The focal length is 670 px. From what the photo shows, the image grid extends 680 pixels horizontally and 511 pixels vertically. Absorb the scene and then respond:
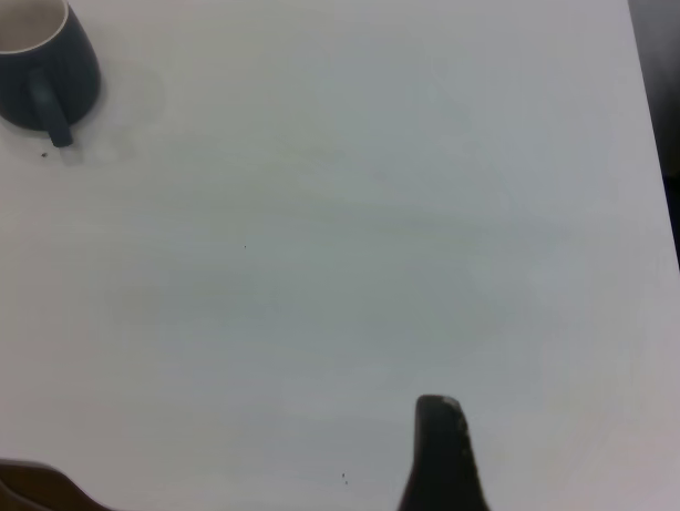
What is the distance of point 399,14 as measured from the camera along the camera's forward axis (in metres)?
0.643

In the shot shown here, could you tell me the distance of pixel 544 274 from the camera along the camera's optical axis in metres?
0.522

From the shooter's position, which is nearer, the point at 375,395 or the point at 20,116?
the point at 375,395

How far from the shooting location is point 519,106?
0.598 metres

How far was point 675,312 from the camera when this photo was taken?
0.512m

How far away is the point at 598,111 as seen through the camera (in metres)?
0.599

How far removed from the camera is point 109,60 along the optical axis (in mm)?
598

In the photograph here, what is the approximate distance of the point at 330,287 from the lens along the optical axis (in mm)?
507

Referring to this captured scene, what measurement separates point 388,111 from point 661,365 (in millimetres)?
294

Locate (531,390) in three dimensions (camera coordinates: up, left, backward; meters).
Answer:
(-0.095, -0.134, -0.478)

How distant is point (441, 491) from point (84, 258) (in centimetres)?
46.4

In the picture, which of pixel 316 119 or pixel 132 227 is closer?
pixel 132 227

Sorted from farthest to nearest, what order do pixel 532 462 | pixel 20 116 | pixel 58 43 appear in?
pixel 20 116, pixel 58 43, pixel 532 462

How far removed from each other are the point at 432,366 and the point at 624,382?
0.444 feet

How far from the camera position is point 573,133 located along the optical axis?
0.587 meters

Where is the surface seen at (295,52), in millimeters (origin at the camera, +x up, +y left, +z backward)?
(184, 41, -615)

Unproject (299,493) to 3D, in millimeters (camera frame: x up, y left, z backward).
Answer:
(-154, 26, -437)

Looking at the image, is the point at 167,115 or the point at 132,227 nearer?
the point at 132,227

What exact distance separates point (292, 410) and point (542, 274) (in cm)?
21.7

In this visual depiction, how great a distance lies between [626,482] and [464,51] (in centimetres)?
38.7

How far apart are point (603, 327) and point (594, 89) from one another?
0.231 m

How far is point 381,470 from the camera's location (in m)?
0.447

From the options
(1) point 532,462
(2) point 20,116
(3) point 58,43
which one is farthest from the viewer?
(2) point 20,116
